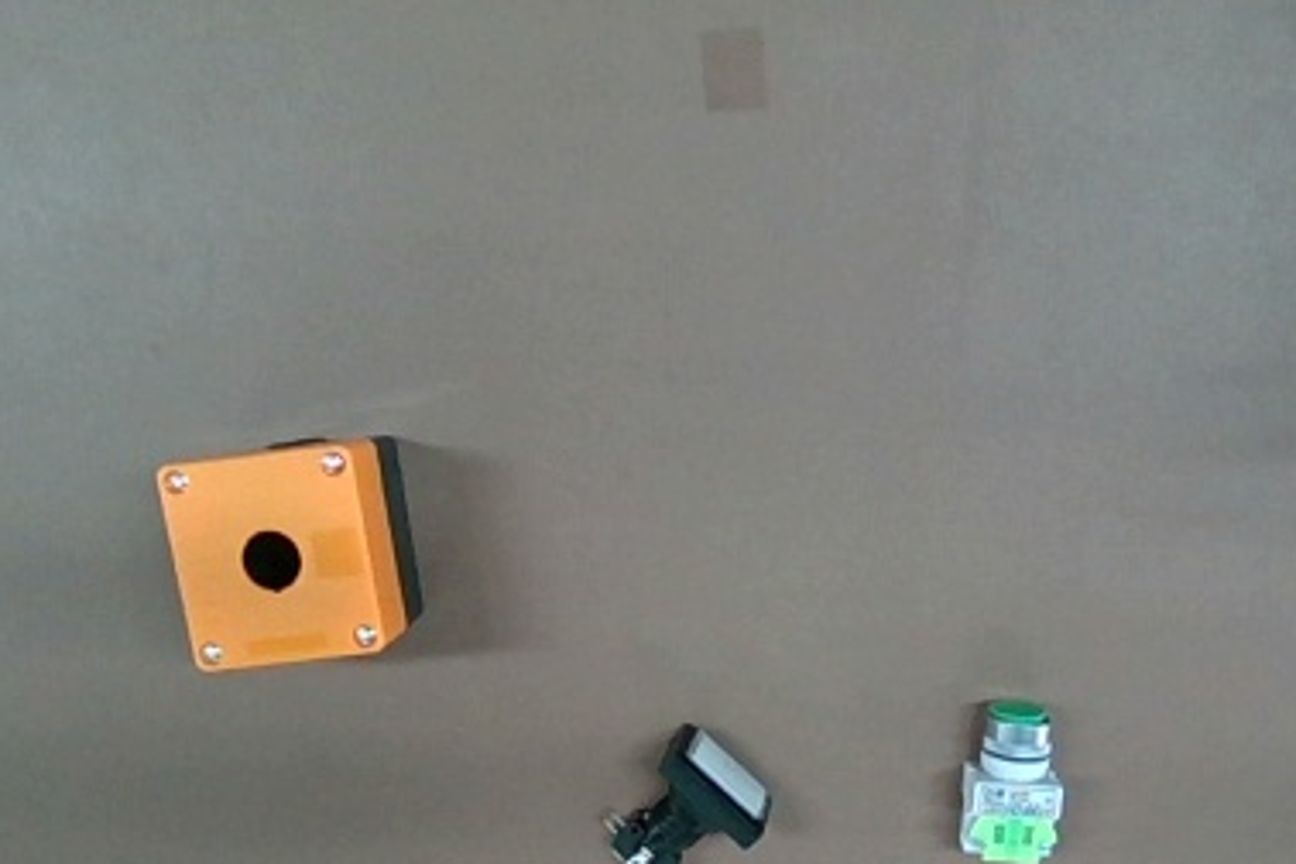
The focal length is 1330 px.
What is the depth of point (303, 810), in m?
0.568
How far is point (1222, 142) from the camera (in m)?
0.515
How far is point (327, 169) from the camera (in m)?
0.512
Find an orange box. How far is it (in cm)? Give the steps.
Pixel: (289, 536)
Edges: (274, 450), (306, 660)
Apparent span = √((306 - 274)² + (660 - 450)²) = 212 px
Real span ≈ 7.7 cm
Depth = focal length × real span / apparent span = 1330 × 7.7 / 212 = 48.3 cm
